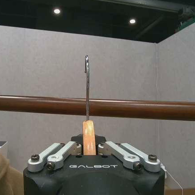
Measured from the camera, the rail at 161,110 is 20.8 cm away.
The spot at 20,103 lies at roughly 22.7 cm from the camera.
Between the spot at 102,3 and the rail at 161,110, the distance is 337.3 cm.
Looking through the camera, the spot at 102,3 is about 302.7 cm away.
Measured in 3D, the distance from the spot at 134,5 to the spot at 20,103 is 347.8 cm.
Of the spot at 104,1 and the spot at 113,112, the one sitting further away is the spot at 104,1.
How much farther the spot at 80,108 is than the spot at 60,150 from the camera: 8.2 cm.
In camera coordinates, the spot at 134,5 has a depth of 308.1 cm.
